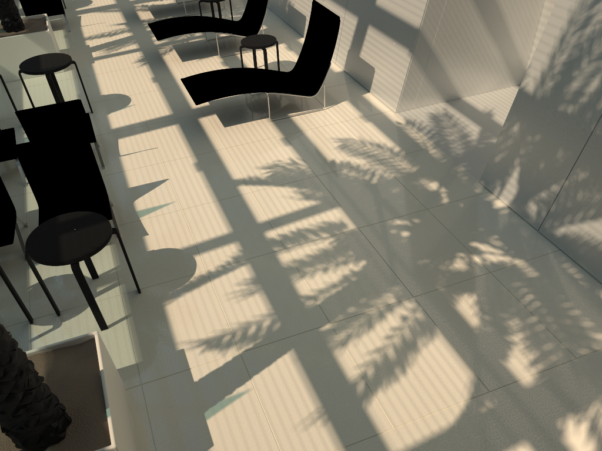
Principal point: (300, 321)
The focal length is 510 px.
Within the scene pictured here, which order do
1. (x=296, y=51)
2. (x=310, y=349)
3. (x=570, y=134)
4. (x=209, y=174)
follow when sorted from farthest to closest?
(x=296, y=51), (x=209, y=174), (x=570, y=134), (x=310, y=349)

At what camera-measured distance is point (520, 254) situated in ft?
16.3

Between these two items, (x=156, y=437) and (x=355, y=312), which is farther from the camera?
(x=355, y=312)

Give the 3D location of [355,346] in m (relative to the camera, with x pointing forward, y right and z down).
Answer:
(4.26, 0.45, 0.21)

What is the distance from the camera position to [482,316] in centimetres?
443

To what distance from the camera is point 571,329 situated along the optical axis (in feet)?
14.1

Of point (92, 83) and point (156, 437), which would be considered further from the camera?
point (92, 83)

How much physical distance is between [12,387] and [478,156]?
5.65 metres

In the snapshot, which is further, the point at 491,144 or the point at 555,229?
the point at 491,144

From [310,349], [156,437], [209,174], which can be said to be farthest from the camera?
[209,174]

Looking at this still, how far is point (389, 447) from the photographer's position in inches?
142

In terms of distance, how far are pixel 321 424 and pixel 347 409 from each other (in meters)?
0.24

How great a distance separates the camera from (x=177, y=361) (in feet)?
13.9

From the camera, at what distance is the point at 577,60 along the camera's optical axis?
4.56 meters

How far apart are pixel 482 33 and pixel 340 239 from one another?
3920 millimetres

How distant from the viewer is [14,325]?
4596mm

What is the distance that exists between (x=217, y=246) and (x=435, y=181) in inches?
104

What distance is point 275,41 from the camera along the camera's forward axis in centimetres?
784

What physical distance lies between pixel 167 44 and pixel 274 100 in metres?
3.27

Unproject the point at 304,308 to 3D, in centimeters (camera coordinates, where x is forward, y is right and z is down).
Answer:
(459, 3, -11)

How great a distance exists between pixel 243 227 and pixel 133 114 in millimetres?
3374

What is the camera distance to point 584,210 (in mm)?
4701

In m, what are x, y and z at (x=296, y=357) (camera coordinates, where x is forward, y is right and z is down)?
(4.20, -0.04, 0.30)
